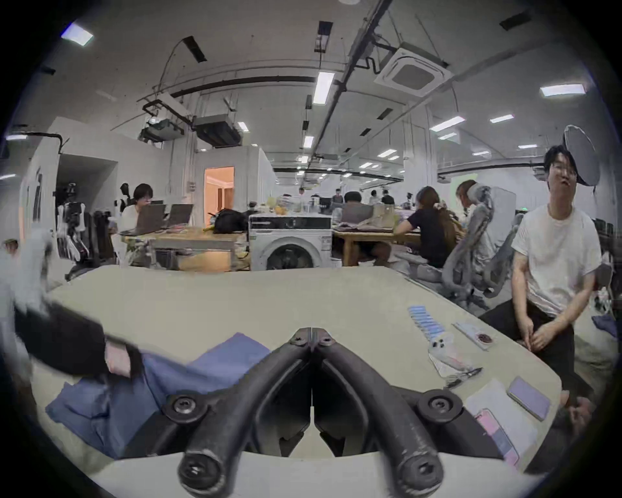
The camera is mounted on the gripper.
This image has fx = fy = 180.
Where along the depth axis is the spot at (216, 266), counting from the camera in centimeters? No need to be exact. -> about 144 cm
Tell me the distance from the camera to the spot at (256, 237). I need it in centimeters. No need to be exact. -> about 123 cm
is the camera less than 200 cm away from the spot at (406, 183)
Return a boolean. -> false
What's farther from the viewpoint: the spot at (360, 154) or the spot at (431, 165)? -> the spot at (360, 154)
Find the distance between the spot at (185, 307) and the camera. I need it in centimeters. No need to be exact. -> about 51 cm
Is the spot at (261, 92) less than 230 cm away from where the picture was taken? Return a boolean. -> false
